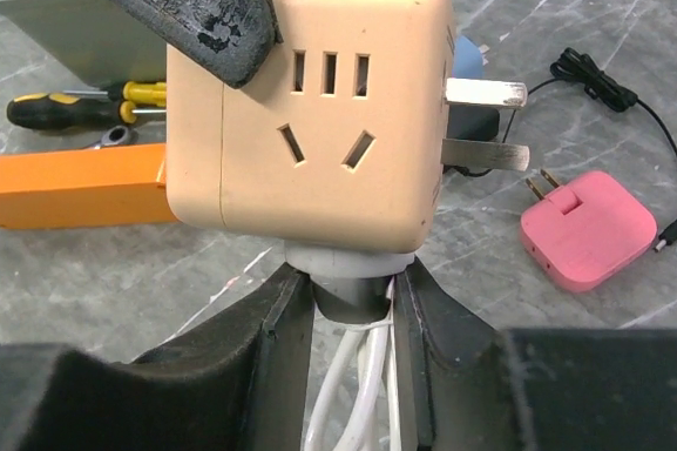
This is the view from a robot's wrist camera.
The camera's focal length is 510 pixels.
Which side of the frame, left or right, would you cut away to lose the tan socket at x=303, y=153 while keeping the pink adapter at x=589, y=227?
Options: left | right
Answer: left
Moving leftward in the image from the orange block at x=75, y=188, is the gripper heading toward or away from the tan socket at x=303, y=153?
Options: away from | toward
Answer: away from
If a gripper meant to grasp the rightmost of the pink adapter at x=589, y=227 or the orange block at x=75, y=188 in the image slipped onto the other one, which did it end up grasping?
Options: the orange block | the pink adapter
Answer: the orange block
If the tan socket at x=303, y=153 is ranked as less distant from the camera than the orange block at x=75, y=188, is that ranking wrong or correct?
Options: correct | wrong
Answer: correct
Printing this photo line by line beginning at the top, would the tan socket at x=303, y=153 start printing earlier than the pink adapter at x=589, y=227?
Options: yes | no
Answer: yes
